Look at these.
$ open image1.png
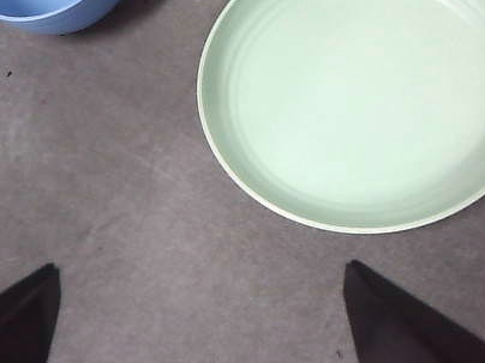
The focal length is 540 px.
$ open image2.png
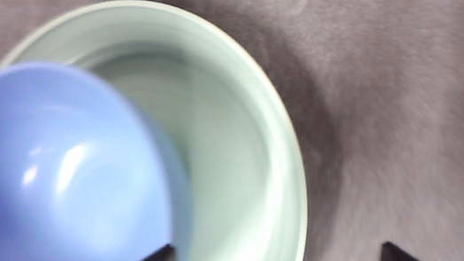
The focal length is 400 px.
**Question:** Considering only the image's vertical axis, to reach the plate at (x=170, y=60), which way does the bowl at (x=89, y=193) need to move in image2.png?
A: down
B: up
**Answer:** B

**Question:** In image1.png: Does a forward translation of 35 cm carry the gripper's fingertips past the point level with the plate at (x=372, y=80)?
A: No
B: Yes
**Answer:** B

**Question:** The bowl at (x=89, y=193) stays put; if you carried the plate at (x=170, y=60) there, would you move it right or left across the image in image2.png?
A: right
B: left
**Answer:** B

